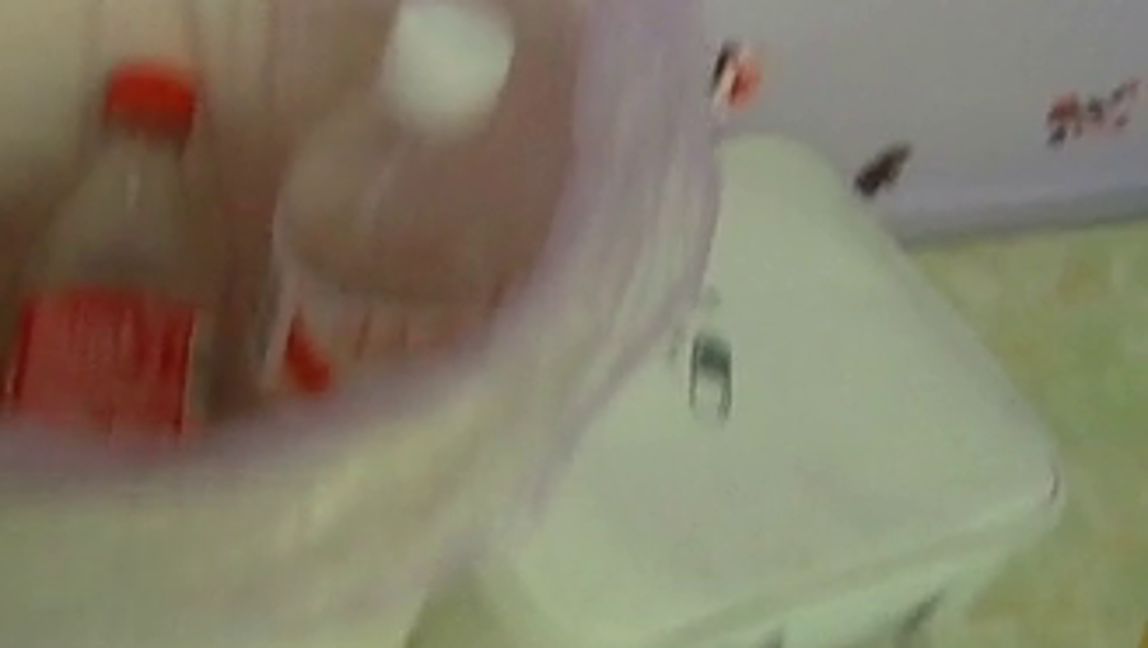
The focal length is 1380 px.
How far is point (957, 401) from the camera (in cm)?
56.0
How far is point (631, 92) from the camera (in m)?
0.30
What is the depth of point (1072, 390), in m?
0.71
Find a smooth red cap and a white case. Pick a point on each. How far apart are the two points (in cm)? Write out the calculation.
Smooth red cap: pixel (148, 89), depth ≈ 46.3 cm
White case: pixel (817, 474), depth ≈ 52.2 cm
Offset in the image plane ≈ 28.1 cm
Depth offset = 52.2 - 46.3 = 5.9 cm
Total distance = √(offset in the image plane² + depth offset²) = √(28.1² + 5.9²) = 28.7 cm
